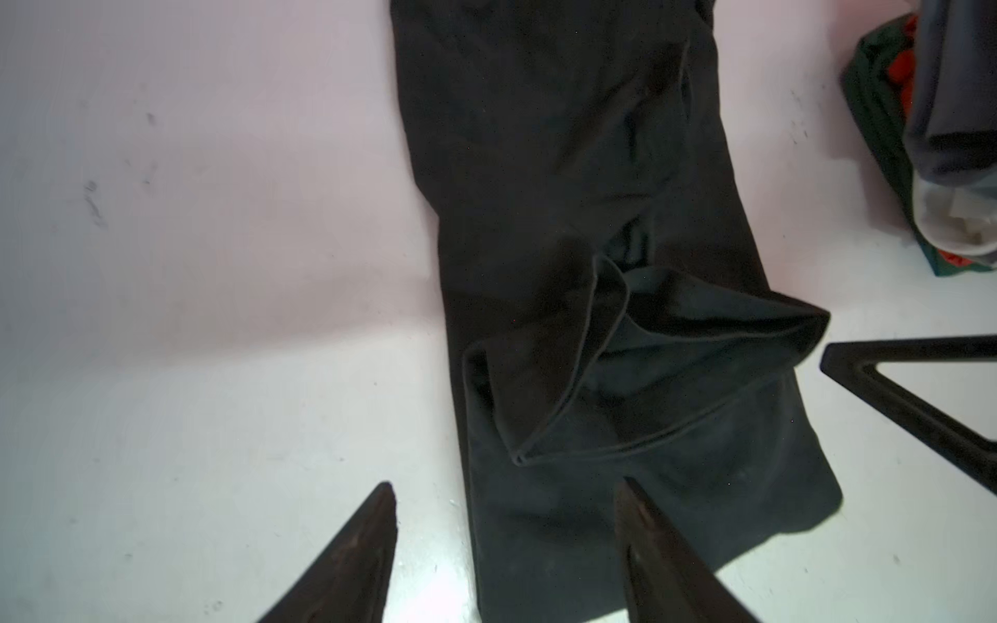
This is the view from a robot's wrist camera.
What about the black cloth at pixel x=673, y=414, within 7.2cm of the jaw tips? no
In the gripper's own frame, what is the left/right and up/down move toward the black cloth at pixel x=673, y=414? 10.0cm right / 5.2cm down
